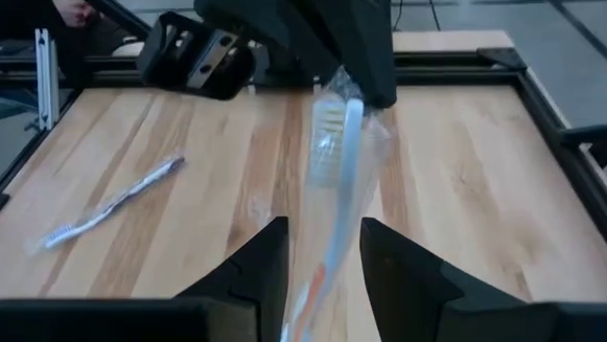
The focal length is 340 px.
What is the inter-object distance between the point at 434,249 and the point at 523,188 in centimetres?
14.8

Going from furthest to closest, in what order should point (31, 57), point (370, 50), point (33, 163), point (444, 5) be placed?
point (444, 5), point (31, 57), point (33, 163), point (370, 50)

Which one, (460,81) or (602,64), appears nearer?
(460,81)

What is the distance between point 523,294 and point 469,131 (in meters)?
0.231

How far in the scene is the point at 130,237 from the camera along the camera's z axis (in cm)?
38.3

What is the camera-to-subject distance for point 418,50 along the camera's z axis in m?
0.590

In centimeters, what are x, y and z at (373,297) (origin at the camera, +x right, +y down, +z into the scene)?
(1.9, 3.4, 9.1)

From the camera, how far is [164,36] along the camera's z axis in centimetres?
15.3

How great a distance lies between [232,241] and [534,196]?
35.6cm

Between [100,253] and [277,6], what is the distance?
0.364 metres

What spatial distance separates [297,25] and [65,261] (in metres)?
0.391

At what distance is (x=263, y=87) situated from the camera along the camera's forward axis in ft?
1.810

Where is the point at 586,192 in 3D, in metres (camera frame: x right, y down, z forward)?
(0.323, 0.025, 0.394)

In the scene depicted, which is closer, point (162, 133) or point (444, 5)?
point (162, 133)

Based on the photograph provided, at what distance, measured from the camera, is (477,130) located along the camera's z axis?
0.480 meters

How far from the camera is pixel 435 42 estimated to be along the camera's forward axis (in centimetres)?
61.4

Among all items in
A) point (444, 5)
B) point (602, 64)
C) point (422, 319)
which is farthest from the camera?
point (444, 5)

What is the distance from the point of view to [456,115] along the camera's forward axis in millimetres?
503

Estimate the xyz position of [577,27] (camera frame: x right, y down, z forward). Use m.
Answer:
(1.809, -0.946, 2.288)

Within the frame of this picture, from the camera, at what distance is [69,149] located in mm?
484

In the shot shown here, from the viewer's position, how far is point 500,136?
47.0cm

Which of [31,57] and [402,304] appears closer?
[402,304]

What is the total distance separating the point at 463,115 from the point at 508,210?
0.168 metres
